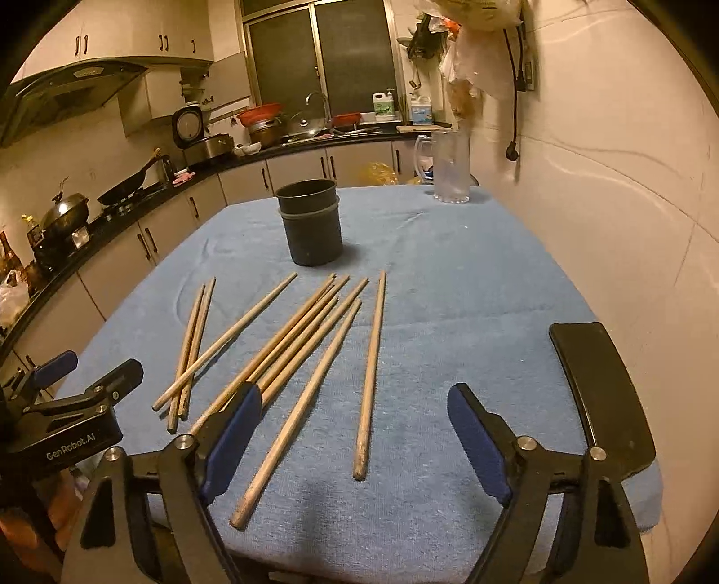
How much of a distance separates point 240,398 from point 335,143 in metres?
1.55

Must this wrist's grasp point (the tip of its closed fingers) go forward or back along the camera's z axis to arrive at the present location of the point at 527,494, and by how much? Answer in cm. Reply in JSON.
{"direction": "back", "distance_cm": 8.1}

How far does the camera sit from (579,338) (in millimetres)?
198

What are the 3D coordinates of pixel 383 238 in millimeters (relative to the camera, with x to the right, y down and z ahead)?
(43, -107, 402)

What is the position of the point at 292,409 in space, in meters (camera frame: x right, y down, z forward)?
(-0.048, 0.076, 0.200)

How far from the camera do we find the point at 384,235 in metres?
0.41

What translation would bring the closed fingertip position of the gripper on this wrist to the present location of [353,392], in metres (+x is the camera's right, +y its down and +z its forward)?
(-0.002, 0.027, 0.078)

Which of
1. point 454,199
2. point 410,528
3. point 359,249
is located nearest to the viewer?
point 410,528

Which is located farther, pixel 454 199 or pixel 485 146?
pixel 485 146

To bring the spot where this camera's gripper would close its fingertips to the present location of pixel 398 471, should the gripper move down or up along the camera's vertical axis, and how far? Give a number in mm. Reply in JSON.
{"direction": "down", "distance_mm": 66}

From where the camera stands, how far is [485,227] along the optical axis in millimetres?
408

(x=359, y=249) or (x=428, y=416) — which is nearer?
(x=428, y=416)

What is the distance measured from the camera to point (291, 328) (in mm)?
269

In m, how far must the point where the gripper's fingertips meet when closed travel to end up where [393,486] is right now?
0.08

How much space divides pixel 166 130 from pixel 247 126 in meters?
0.67

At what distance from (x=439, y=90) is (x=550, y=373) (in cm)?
165.8

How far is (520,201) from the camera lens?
626mm

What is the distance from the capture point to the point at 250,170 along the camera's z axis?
4.686 ft

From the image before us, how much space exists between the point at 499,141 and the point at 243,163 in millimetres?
1395

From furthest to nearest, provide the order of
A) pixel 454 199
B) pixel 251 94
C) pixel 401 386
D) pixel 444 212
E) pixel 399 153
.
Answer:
pixel 251 94 → pixel 399 153 → pixel 454 199 → pixel 444 212 → pixel 401 386

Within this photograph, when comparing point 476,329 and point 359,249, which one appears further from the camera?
point 359,249

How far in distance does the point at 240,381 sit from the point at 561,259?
2.020 feet

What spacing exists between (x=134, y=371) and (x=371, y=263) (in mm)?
291

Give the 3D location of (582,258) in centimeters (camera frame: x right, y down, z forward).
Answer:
(43.1, -9.9, 38.4)

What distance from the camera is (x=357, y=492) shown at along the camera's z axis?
0.477ft

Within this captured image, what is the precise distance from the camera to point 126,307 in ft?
1.15

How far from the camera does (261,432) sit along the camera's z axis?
185 mm
